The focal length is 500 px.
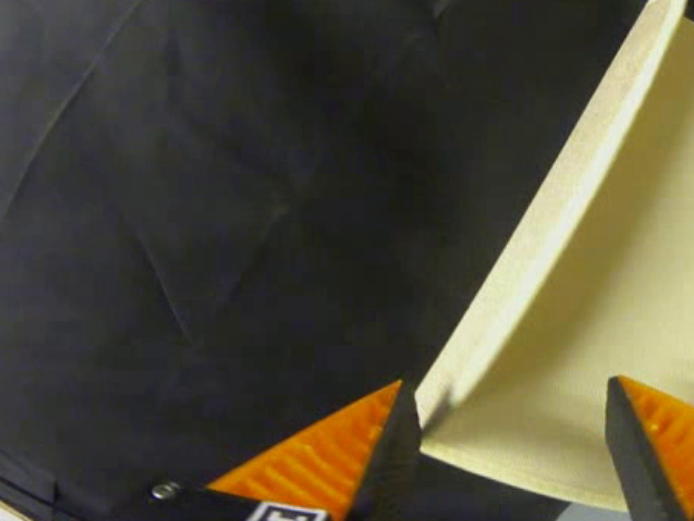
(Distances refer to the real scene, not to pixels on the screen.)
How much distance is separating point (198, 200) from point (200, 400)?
0.367 m

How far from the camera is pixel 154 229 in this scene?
2.328 ft

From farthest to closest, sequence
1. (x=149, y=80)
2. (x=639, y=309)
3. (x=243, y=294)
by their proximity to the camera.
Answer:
(x=243, y=294), (x=149, y=80), (x=639, y=309)

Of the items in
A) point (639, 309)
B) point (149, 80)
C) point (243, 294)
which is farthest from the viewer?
point (243, 294)

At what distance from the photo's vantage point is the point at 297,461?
113 mm

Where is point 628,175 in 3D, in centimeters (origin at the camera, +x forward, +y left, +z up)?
(15.5, -9.8, 3.3)

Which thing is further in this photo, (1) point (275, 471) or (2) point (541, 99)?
(2) point (541, 99)

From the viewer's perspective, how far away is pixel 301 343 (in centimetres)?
78.9

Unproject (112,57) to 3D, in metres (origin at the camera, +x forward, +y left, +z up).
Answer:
(0.624, 0.365, 0.303)

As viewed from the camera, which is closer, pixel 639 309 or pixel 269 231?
pixel 639 309

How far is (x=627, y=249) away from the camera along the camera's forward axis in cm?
15.9

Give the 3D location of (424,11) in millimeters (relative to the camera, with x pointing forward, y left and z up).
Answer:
(647, -94, 413)

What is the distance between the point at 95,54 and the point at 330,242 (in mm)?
480

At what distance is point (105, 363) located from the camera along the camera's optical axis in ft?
2.456

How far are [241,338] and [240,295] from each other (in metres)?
0.080

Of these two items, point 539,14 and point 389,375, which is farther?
point 389,375

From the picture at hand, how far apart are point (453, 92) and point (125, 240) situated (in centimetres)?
55.5

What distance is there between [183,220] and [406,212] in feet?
1.090

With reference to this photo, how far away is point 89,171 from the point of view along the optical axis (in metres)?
0.671

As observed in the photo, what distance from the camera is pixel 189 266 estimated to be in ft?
2.401

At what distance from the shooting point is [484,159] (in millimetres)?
736

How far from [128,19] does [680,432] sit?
2.572 feet

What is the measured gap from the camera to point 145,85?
0.644 meters
